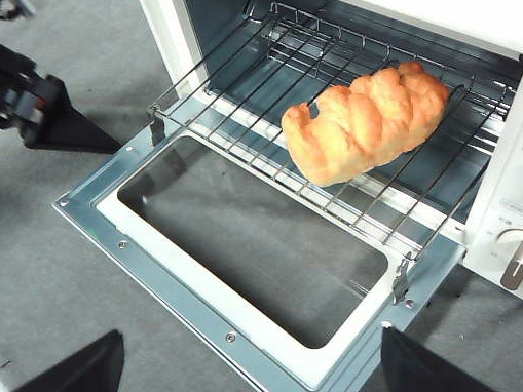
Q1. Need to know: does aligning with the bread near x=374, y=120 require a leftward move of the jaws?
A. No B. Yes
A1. A. No

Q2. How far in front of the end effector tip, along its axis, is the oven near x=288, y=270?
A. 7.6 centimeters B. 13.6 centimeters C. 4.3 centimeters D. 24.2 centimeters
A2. D. 24.2 centimeters

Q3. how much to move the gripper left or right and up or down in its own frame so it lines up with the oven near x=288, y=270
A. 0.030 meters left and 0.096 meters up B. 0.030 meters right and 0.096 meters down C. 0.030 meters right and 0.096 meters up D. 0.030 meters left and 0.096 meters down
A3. B. 0.030 meters right and 0.096 meters down

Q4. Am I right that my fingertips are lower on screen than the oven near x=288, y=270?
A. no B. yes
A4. B. yes

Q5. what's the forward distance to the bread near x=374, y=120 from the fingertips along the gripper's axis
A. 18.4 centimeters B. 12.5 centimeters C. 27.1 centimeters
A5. A. 18.4 centimeters

